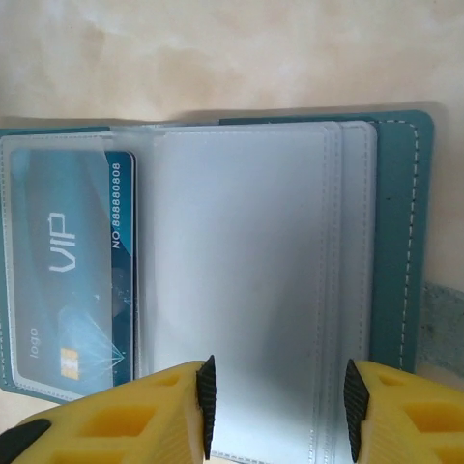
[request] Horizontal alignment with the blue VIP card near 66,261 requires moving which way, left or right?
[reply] Left for the blue VIP card near 66,261.
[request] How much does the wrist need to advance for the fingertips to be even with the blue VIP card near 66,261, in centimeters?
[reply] It's 4.3 cm.
